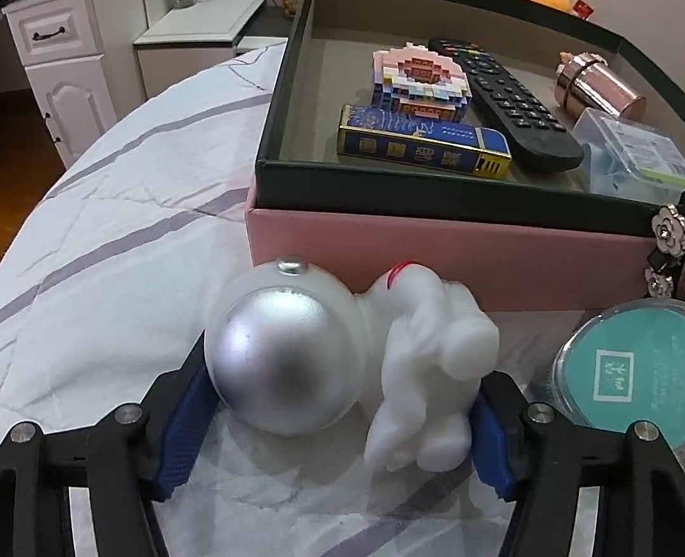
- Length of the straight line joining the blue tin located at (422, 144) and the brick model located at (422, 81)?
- It's about 4.1 centimetres.
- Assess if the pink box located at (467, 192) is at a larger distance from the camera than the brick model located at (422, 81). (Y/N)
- N
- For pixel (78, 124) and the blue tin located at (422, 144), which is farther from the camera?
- Probably pixel (78, 124).
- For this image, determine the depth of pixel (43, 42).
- Roughly 62.4 centimetres from the viewpoint.
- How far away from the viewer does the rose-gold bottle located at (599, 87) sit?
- The depth is 18.4 centimetres.
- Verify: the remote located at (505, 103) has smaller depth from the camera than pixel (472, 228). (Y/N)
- N
